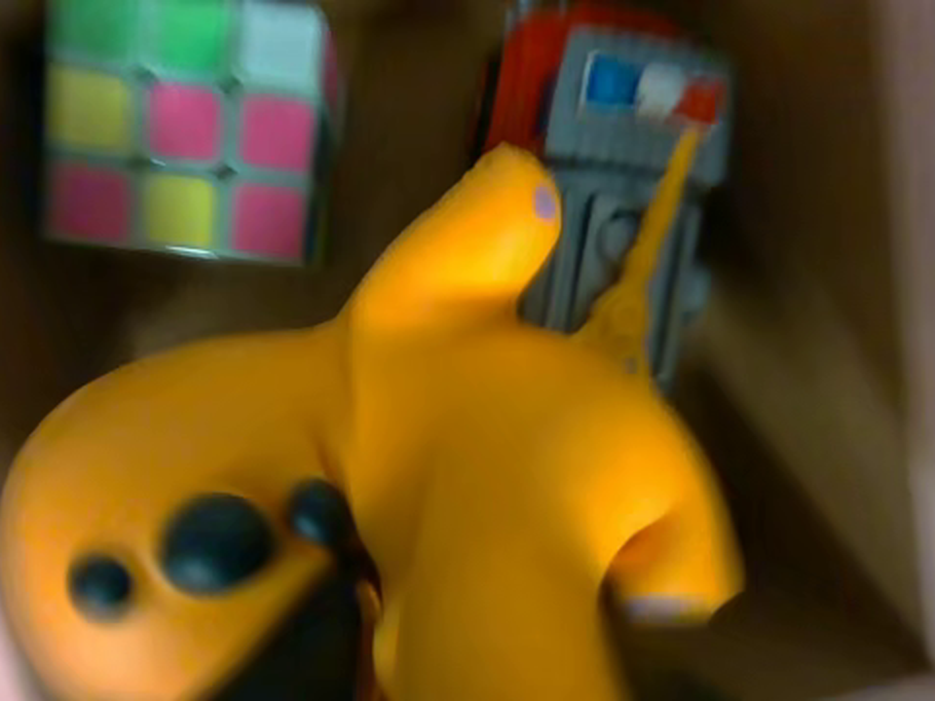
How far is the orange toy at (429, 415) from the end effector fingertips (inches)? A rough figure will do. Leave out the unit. 1
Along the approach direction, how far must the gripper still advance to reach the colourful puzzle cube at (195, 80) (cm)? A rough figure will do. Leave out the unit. 8
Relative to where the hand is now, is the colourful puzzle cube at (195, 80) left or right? left
